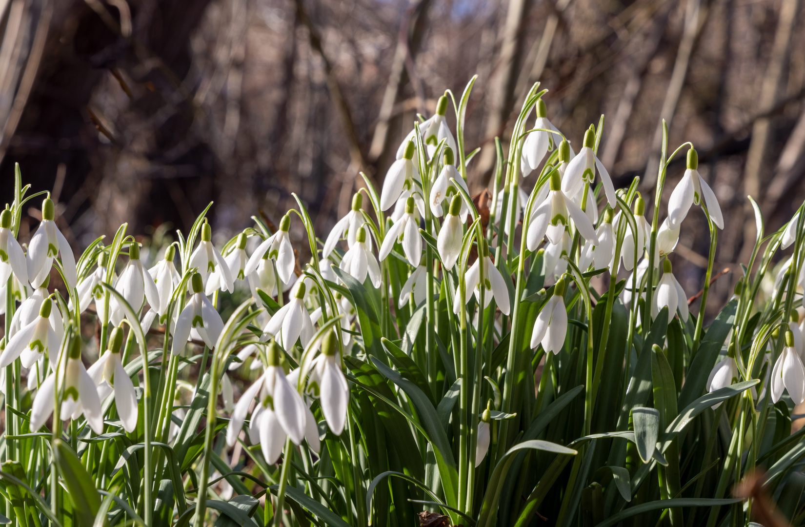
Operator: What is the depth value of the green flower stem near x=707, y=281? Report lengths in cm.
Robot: 29.6 centimeters
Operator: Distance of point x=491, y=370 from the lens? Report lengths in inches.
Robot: 12.1 inches
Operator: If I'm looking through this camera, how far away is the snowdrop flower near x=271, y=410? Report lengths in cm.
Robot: 21.8 centimeters
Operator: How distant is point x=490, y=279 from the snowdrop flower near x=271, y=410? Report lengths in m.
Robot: 0.084 meters
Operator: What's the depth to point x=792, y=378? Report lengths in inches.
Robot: 10.6 inches
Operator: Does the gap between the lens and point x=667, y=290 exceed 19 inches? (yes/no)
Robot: No
